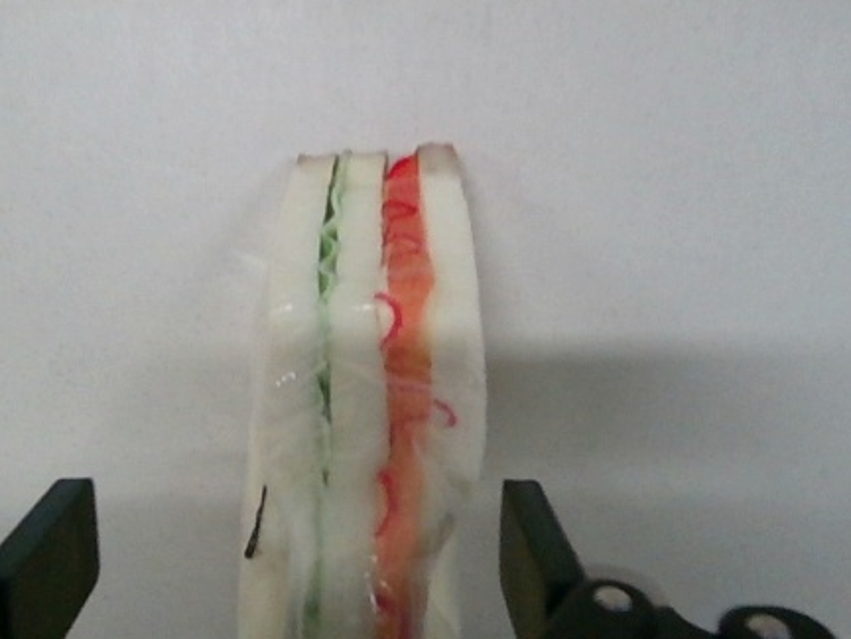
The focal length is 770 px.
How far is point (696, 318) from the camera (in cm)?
22.4
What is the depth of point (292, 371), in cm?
16.5
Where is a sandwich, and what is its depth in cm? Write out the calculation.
Location: (367, 421)
Edge pixels: (249, 422), (484, 440)
Size in pixels = √((484 - 249)² + (440 - 422)²) = 236 px
True size ≈ 5.2 cm
Distance from the camera = focal length · true size / size in pixels = 770 · 5.2 / 236 = 17.0 cm
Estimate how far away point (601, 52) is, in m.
0.222
